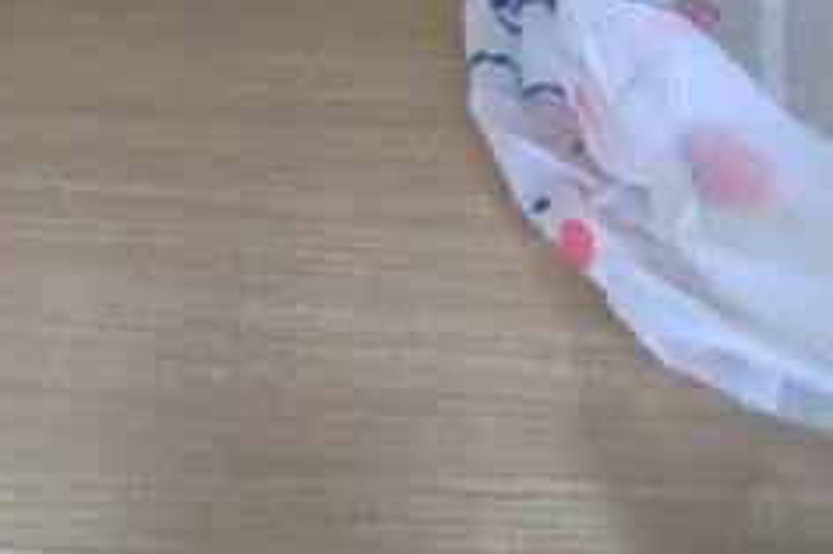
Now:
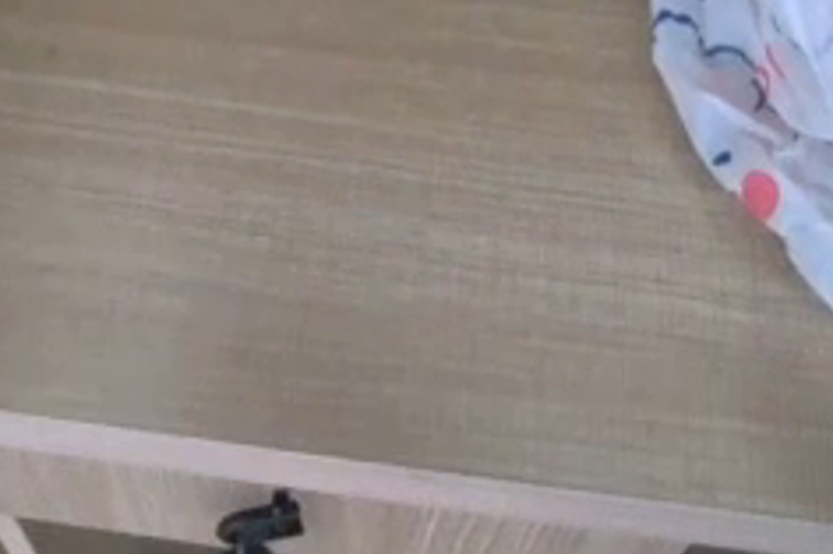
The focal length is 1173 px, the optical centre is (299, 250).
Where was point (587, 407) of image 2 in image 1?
[408, 482]
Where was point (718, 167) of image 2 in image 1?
[537, 215]
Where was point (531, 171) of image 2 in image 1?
[348, 231]
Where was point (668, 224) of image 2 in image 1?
[491, 277]
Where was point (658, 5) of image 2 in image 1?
[473, 47]
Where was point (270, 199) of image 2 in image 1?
[76, 283]
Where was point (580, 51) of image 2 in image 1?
[399, 98]
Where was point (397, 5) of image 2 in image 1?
[210, 63]
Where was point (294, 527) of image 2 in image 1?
out of view
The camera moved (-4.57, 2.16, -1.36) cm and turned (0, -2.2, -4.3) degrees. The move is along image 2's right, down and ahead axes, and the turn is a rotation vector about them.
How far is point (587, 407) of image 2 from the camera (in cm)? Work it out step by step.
Same point in image 1: (408, 482)
Lens distortion: small
With the camera's turn undone = (408, 482) rotated by (0, 2.2, 4.3) degrees = (436, 492)
Disparity in x = 436 - 587 = -151 px
Pixels from centre = 436 - 299 = 137 px
Depth = (focal length * move right - pixels from centre * move ahead) / disparity = (1173 * (-4.57) - 137 * (-1.36)) / (-151) = (-5360.61 - (-186.32)) / (-151) = -5174.29 / (-151) = 34.3 cm
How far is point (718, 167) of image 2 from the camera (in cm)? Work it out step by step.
Same point in image 1: (537, 215)
Lens distortion: small
With the camera's turn undone = (537, 215) rotated by (0, 2.2, 4.3) degrees = (586, 234)
Disparity in x = 586 - 718 = -132 px
Pixels from centre = 586 - 299 = 287 px
Depth = (focal length * move right - pixels from centre * move ahead) / disparity = (1173 * (-4.57) - 287 * (-1.36)) / (-132) = (-5360.61 - (-390.32)) / (-132) = -4970.29 / (-132) = 37.7 cm
